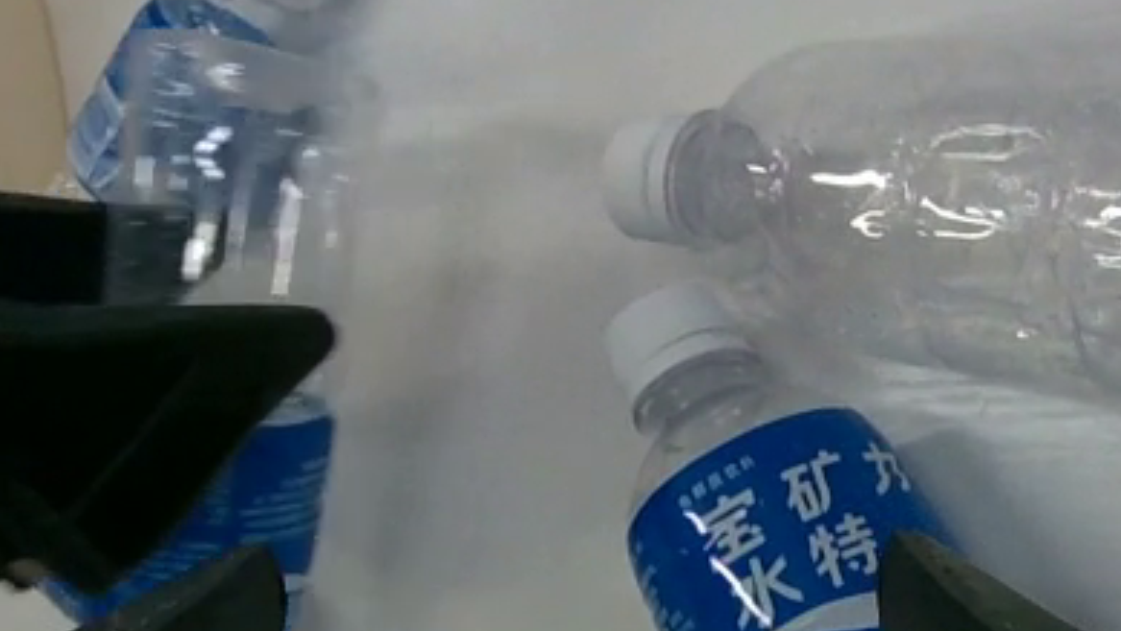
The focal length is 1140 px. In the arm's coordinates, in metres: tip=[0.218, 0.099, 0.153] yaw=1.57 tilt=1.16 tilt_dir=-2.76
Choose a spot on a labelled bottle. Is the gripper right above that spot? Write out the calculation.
Labelled bottle: at (773, 603)
Where the gripper would land: (994, 552)
Error right in the picture ≈ -0.018 m
Error up in the picture ≈ -0.009 m
Picture right, in the arm's axes = (cos(yaw), sin(yaw)) = (cos(1.57), sin(1.57)) = (0.001, 1.000)
Picture up, in the arm's axes = (-sin(yaw), cos(yaw)) = (-1.000, 0.001)
Move = error right · picture right + error up · picture up = -0.018 · (0.001, 1.000) + (-0.009) · (-1.000, 0.001) = (0.009, -0.018) m
Target = tip + move = (0.218, 0.099) + (0.009, -0.018) = (0.227, 0.081) m
Distance to move = √(0.009² + (-0.018)²) = 0.02012 m
Lined up (within 0.02 m)? 0.02012 ≥ 0.02, so no
